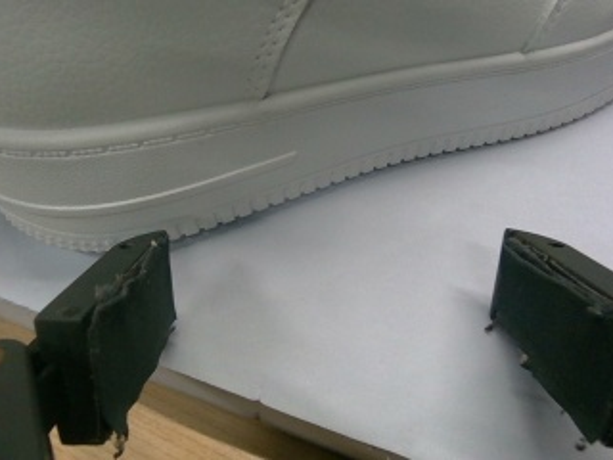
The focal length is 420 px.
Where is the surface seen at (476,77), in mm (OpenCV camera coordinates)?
(49, -44, 122)

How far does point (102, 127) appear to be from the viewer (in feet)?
0.290

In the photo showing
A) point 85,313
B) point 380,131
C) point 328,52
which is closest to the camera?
point 85,313

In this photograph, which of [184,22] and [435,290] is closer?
[184,22]

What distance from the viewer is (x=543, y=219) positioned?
0.127 m

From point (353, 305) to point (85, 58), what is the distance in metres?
0.082

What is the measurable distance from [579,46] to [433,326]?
0.100 metres

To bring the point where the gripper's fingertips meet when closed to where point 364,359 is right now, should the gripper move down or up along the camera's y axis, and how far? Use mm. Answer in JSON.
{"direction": "down", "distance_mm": 25}

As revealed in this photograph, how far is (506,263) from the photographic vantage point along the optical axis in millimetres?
85

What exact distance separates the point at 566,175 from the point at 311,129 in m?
0.089

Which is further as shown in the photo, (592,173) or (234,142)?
(592,173)

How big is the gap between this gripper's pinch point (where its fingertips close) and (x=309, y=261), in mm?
9

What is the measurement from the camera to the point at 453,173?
5.53 inches

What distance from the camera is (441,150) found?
136mm

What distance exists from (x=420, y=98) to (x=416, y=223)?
0.119ft

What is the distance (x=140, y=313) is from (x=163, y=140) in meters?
0.040

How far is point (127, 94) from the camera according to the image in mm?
85

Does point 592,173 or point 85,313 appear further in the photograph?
point 592,173

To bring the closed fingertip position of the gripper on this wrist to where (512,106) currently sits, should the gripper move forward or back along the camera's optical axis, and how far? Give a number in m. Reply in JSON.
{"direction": "forward", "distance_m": 0.023}

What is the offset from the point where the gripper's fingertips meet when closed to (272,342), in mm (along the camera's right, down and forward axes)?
(-14, 21, -9)

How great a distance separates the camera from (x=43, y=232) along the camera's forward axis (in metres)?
0.108

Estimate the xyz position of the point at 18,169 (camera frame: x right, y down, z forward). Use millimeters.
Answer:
(-66, -14, 93)

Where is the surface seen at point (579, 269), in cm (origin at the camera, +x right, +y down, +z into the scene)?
(4.8, 0.7, 7.3)

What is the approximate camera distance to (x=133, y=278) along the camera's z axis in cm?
7.2

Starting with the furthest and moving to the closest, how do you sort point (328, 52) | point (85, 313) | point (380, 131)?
point (380, 131) → point (328, 52) → point (85, 313)

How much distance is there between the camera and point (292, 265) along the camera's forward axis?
0.118 m

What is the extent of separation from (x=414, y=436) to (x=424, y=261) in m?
0.046
